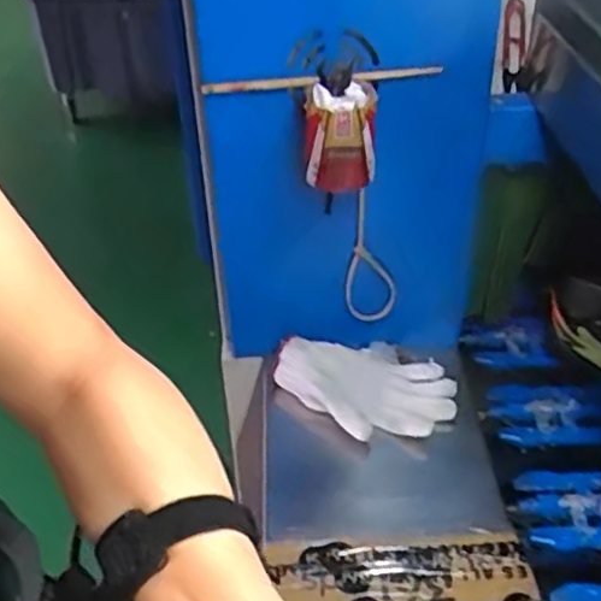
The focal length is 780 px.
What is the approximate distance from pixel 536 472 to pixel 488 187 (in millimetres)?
303

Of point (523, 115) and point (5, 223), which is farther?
point (523, 115)

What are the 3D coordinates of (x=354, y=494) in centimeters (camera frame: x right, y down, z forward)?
(5.8, 20.7, 82.6)

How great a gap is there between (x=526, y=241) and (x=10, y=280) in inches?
27.88

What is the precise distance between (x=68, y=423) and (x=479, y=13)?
533 mm

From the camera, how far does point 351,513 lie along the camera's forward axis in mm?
826

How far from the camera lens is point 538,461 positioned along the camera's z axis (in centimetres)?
85.8

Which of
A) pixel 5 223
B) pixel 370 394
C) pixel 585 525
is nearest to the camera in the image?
pixel 5 223

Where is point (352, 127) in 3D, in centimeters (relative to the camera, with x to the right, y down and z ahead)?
(4.6, -15.5, 70.8)

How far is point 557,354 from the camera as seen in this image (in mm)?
953

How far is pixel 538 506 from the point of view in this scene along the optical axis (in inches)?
30.87

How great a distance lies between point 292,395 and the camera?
88.0cm

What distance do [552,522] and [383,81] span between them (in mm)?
469

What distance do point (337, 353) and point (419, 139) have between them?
25.3 centimetres

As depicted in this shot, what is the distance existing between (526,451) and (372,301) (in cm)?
24.3

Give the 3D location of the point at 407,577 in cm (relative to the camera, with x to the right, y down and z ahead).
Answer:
(9.5, 24.6, 68.2)

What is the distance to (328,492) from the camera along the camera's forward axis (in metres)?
0.840

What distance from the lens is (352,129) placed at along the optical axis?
2.328ft

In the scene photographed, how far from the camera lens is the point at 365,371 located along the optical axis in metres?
0.881

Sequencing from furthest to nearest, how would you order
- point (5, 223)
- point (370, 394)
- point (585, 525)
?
point (370, 394) → point (585, 525) → point (5, 223)

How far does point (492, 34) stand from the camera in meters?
0.715

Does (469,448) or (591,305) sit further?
(591,305)

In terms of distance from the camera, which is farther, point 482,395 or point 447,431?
point 482,395
